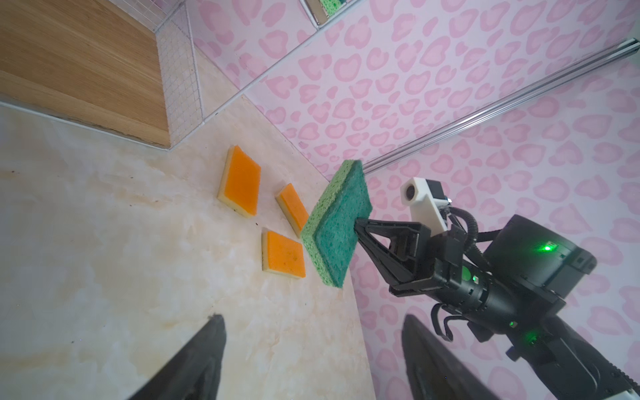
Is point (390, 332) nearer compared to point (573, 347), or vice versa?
point (573, 347)

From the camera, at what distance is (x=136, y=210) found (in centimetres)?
25.0

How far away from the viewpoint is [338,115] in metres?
0.70

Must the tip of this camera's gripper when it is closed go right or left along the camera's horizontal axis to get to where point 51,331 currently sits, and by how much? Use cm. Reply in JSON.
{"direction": "left", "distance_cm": 19.6}

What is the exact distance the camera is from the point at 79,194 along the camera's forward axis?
0.695 feet

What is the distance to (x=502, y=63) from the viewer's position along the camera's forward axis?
2.095 feet

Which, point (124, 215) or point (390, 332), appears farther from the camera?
point (390, 332)

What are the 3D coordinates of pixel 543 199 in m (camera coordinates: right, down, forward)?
(0.661, 0.000, 0.633)

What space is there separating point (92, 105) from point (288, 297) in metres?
0.38

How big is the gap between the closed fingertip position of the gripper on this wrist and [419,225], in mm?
209

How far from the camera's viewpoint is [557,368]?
210mm

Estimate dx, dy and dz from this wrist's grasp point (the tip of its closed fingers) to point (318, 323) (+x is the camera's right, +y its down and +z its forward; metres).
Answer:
(0.016, 0.203, 0.396)

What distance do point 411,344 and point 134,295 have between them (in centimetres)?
25.6

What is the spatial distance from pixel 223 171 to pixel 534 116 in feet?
3.07

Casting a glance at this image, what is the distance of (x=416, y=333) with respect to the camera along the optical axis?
8.1 cm

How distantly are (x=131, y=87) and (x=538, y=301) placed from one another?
1.723 feet

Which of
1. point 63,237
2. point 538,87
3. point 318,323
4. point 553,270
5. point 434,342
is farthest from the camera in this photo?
point 538,87

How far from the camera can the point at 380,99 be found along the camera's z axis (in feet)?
2.22

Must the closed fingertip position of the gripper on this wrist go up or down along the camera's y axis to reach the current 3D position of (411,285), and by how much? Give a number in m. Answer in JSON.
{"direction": "down", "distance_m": 0.037}

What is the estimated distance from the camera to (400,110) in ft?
2.37

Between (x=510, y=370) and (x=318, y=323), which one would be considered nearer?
(x=318, y=323)

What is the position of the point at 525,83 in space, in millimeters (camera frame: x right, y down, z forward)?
(675, -343, 702)

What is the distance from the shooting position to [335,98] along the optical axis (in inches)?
25.57

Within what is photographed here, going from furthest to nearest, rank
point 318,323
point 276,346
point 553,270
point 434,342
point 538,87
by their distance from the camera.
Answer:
point 538,87 → point 318,323 → point 276,346 → point 553,270 → point 434,342

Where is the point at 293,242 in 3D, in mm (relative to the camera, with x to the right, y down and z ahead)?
(-37, 85, 475)

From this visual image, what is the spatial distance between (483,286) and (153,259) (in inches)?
14.32

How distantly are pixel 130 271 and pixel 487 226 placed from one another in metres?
0.85
